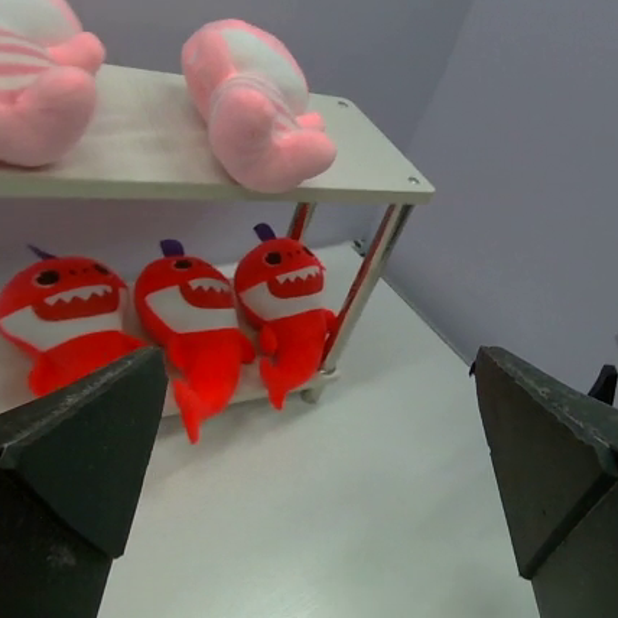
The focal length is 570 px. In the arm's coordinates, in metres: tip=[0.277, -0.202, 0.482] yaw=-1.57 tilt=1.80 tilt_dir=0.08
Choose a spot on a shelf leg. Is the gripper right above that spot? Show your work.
Shelf leg: at (397, 214)
Where the gripper would land: below the image
Offset right in the image ≈ 0.120 m
Offset up in the image ≈ 0.398 m
Image right, in the arm's axes = (cos(yaw), sin(yaw)) = (cos(-1.57), sin(-1.57)) = (0.001, -1.000)
Image up, in the arm's axes = (-sin(yaw), cos(yaw)) = (1.000, 0.001)
Move = offset right * image right + offset up * image up = 0.120 * (0.001, -1.000) + 0.398 * (1.000, 0.001) = (0.398, -0.120) m
New position = tip + move = (0.277, -0.202) + (0.398, -0.120) = (0.675, -0.322) m
Length of the move = sqrt(0.398^2 + (-0.120)^2) = 0.416 m
Lined up (within 0.02 m)? 0.416 >= 0.02, so no
